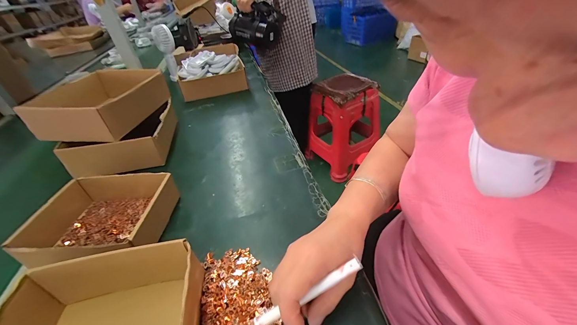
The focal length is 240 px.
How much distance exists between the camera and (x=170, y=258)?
0.274 m

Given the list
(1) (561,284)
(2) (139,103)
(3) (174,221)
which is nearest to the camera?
(1) (561,284)

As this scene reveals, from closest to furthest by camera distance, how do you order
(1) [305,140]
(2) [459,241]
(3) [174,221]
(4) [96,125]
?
(2) [459,241], (3) [174,221], (4) [96,125], (1) [305,140]

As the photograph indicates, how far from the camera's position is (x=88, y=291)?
291 millimetres

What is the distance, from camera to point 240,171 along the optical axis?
0.469 metres

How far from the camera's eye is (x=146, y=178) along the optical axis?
15.86 inches

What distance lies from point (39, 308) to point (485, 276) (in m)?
0.482

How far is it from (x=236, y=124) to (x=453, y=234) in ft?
1.681

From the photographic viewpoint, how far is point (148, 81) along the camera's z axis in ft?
1.657

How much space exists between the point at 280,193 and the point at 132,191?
0.839 ft

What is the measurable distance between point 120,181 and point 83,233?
0.091 metres

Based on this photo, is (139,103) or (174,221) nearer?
(174,221)

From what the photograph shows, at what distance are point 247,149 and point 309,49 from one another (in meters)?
0.916

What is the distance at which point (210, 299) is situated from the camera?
0.281m

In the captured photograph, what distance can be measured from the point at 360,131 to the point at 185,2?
4.100ft

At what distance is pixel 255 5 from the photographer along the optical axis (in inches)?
41.32

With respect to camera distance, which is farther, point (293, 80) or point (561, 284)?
point (293, 80)

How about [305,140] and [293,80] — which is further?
[305,140]

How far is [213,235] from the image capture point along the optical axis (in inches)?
14.01

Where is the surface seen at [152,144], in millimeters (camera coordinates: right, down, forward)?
(-263, -34, 471)

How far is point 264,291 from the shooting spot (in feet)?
0.922

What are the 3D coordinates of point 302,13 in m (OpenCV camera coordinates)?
(0.066, -0.704, 1.151)

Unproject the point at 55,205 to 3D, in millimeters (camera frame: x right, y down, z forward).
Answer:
(-355, 66, 373)
